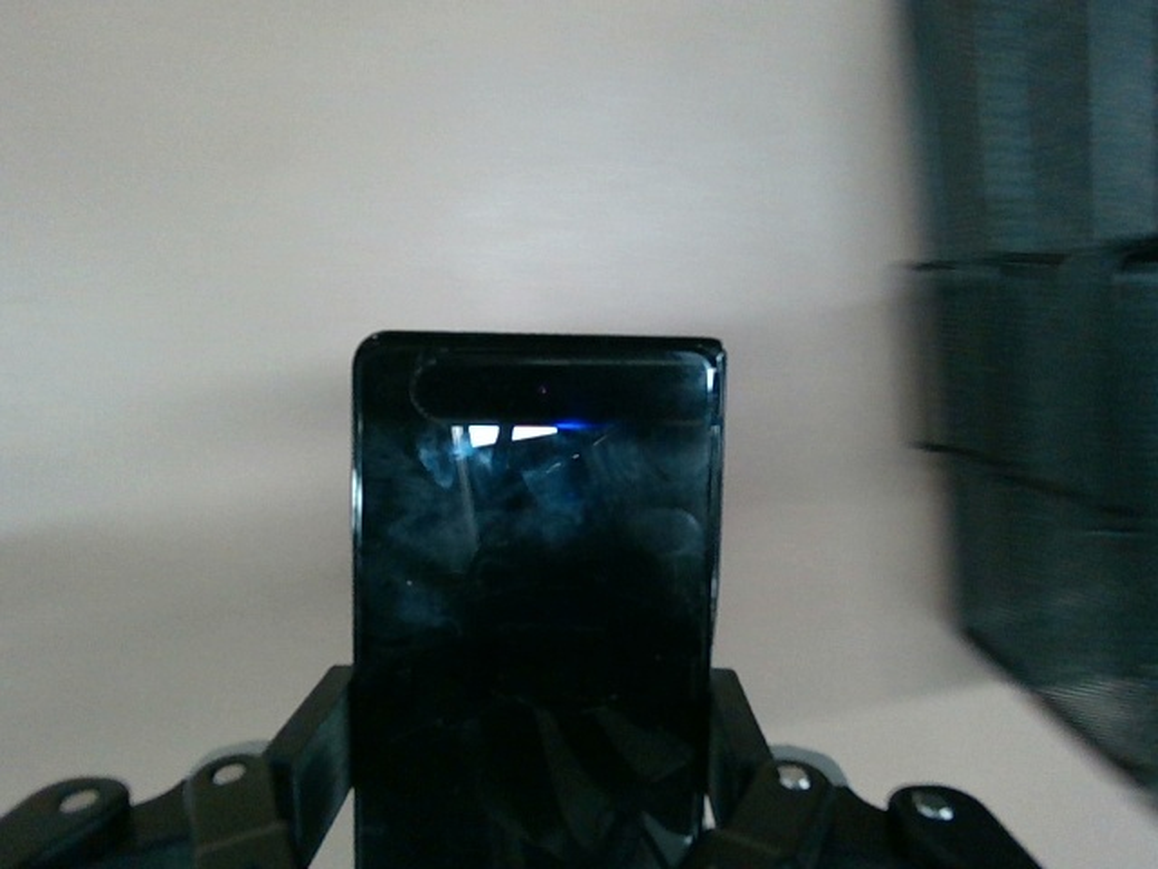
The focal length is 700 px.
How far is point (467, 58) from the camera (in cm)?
31.0
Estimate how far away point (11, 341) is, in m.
0.326
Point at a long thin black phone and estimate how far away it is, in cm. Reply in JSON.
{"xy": [536, 471], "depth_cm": 13.2}
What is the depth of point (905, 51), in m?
0.316
